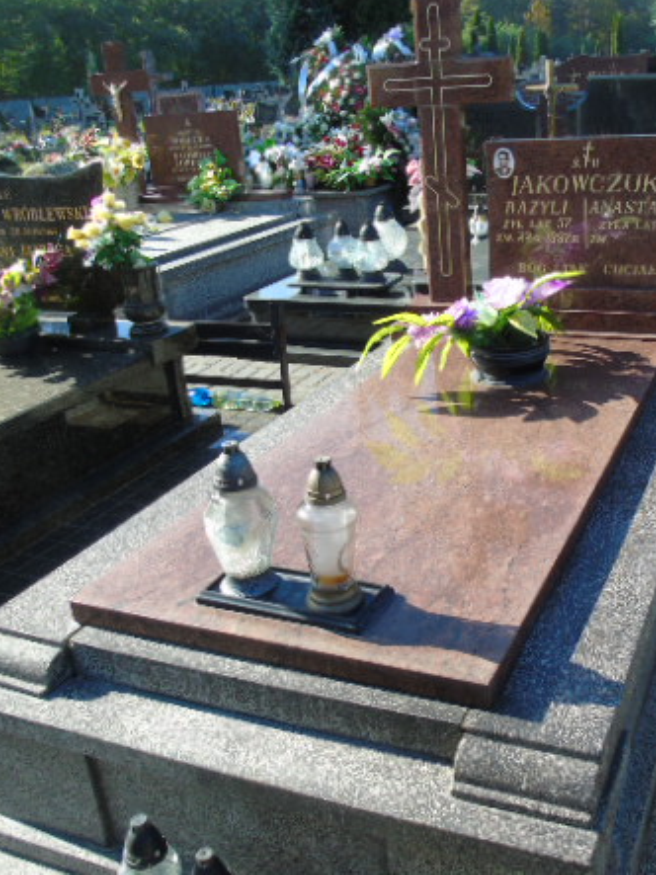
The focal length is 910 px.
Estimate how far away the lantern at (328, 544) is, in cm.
166.4
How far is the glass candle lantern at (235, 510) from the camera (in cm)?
164.3
